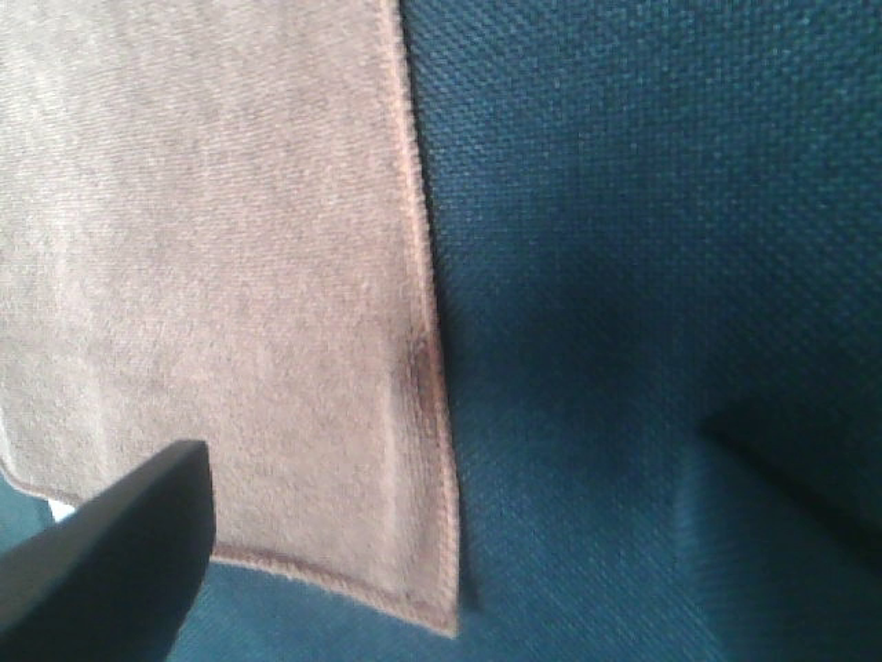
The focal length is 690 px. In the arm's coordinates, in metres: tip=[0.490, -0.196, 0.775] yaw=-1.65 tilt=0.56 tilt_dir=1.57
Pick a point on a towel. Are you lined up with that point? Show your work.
Towel: pixel (207, 248)
Spot straight below the gripper: (509, 416)
Offset right in the picture: about -0.087 m
Offset up in the picture: about 0.020 m
Picture right, in the arm's axes = (cos(yaw), sin(yaw)) = (cos(-1.65), sin(-1.65)) = (-0.079, -0.997)
Picture up, in the arm's axes = (-sin(yaw), cos(yaw)) = (0.997, -0.079)
Move = offset right * picture right + offset up * picture up = -0.087 * (-0.079, -0.997) + 0.020 * (0.997, -0.079) = (0.027, 0.085) m
Target = tip + move = (0.490, -0.196) + (0.027, 0.085) = (0.517, -0.111) m
Length of the move = sqrt(0.027^2 + 0.085^2) = 0.089 m
Lined up (within 0.02 m)? 0.089 >= 0.02, so no
